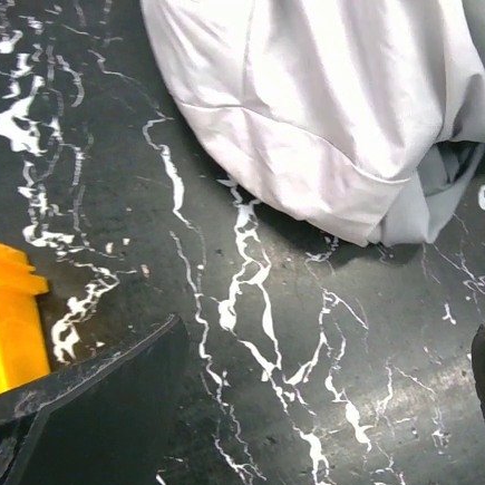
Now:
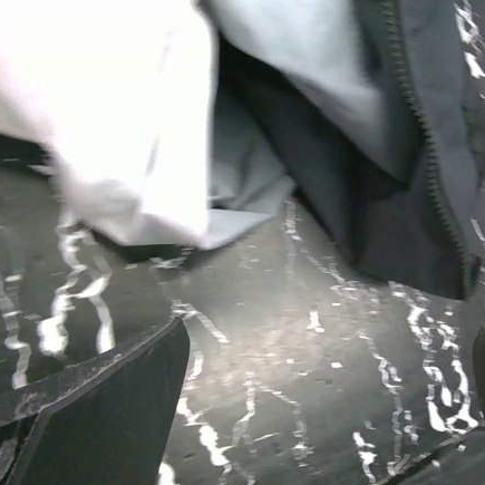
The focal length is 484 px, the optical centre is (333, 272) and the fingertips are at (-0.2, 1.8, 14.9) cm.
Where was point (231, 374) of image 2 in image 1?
[372, 356]
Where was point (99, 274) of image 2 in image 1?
[262, 266]
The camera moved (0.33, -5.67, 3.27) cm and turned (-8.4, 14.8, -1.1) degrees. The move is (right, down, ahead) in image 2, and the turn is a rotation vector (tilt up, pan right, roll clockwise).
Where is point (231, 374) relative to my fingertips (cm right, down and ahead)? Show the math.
Same point in image 1: (372, 356)
Lens distortion: small
Without the rotation = (372, 356) rotated by (8.4, -14.8, 1.1) degrees = (245, 284)
Parallax in y = 284 - 374 = -90 px
Pixels from centre = 284 - 272 = 12 px
Depth = (focal length × move down - pixels from centre × move ahead) / parallax = (484 × (-5.67) - 12 × 3.27) / (-90) = (-2744.28 - 39.24) / (-90) = -2783.52 / (-90) = 30.9 cm
Right of the camera = (x - centre x) × depth / focal length = (231 - 333) × 30.9 / 484 = -6.5 cm
Down from the camera = (y - centre y) × depth / focal length = (374 - 272) × 30.9 / 484 = 6.5 cm
Offset = (right, down, depth) - fingertips = (-6.5, 6.5, 30.9) - (-0.2, 1.8, 14.9) = (-6.3, 4.7, 16.0) cm
Between the fingers? no
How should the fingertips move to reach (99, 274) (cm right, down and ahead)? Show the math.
Same point in image 1: (262, 266)
Lens distortion: small
Without the rotation = (262, 266) rotated by (8.4, -14.8, 1.1) degrees = (125, 188)
Parallax in y = 188 - 274 = -86 px
Pixels from centre = 188 - 272 = -84 px
Depth = (focal length × move down - pixels from centre × move ahead) / parallax = (484 × (-5.67) - (-84) × 3.27) / (-86) = (-2744.28 - (-274.68)) / (-86) = -2469.6 / (-86) = 28.7 cm
Right of the camera = (x - centre x) × depth / focal length = (99 - 333) × 28.7 / 484 = -13.9 cm
Down from the camera = (y - centre y) × depth / focal length = (274 - 272) × 28.7 / 484 = 0.1 cm
Offset = (right, down, depth) - fingertips = (-13.9, 0.1, 28.7) - (-0.2, 1.8, 14.9) = (-13.7, -1.7, 13.8) cm
Between the fingers? no
